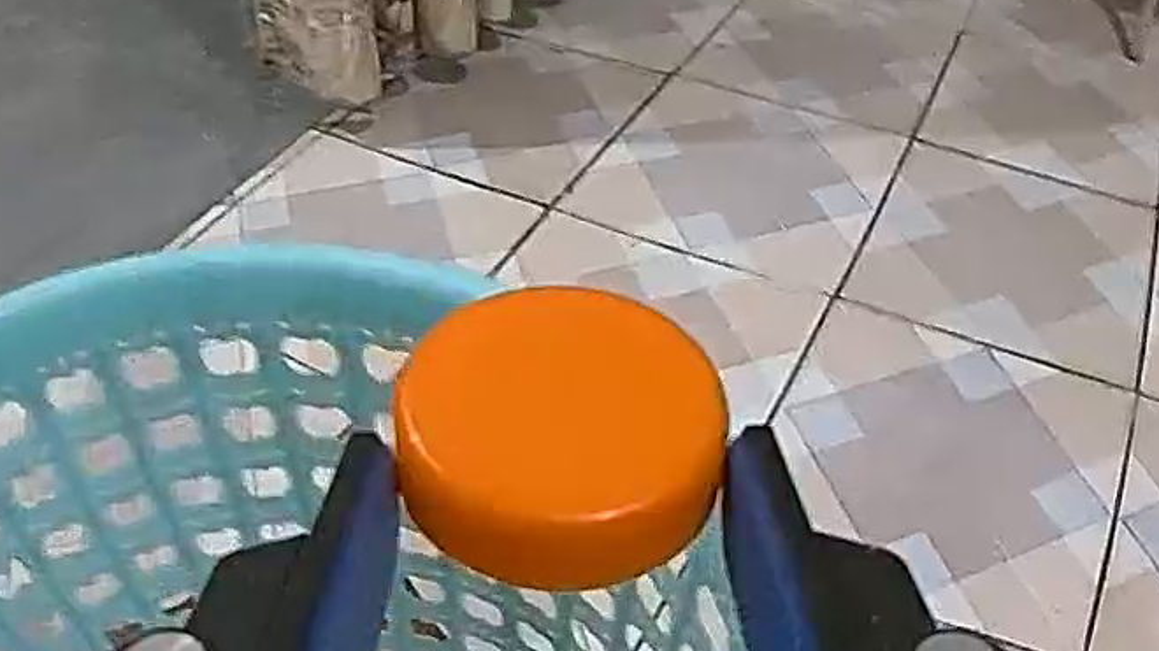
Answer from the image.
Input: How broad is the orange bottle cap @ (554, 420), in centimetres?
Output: Maybe 3.7 cm.
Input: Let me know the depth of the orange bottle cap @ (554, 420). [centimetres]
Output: The camera is 11.9 cm from the orange bottle cap @ (554, 420).
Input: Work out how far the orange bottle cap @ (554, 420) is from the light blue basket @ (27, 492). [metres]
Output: Close to 0.233 m.
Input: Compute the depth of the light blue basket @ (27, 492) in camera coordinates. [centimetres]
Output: Approximately 28.1 cm.
